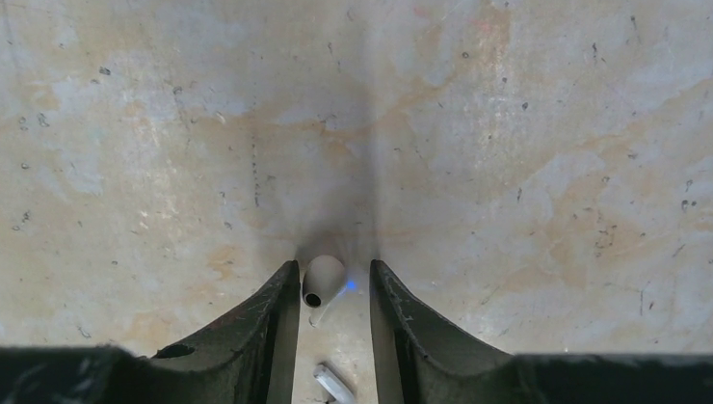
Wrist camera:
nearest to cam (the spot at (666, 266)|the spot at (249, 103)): spot at (249, 103)
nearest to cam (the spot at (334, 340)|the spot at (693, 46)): spot at (693, 46)
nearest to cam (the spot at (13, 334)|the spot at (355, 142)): spot at (355, 142)
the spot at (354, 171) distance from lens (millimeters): 136
